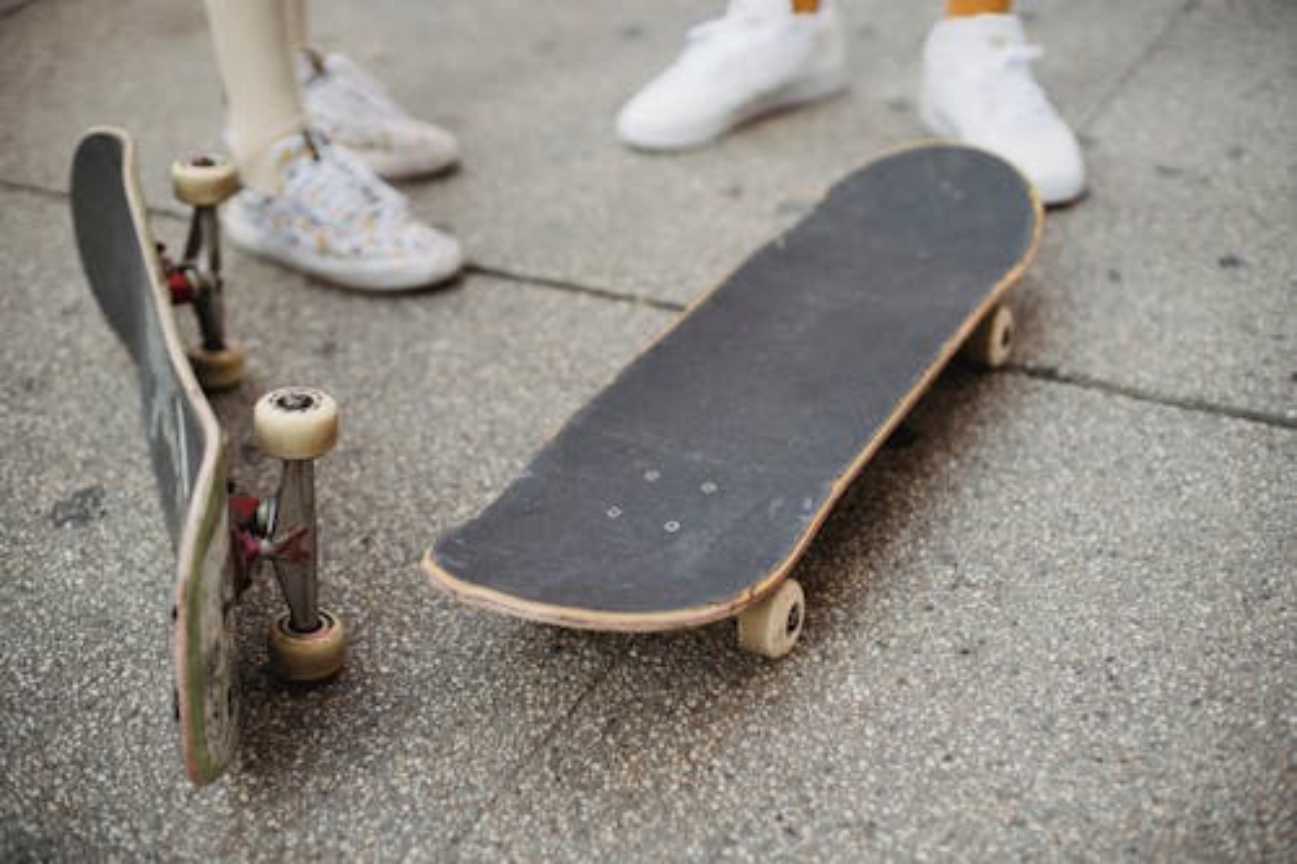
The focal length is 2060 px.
Q: how far is it the skateboard located at [203, 444] to the white sneaker located at [338, 221]
A) 68 cm
B) 22 cm
C) 38 cm
D) 12 cm
A: A)
Q: Estimate how far the skateboard truck located at [291, 533] lies from the black skateboard lying flat located at [756, 411] in the physical scene.
A) 42 cm
B) 21 cm
A: A)
Q: How much is the distance from the surface at [1215, 227] to the surface at [867, 590]?
A) 112 cm
B) 75 cm
A: B)
Q: Could you check which is nearer to the camera, the white sneaker located at [338, 221] or the skateboard located at [203, 444]?
A) the skateboard
B) the white sneaker
A: A)
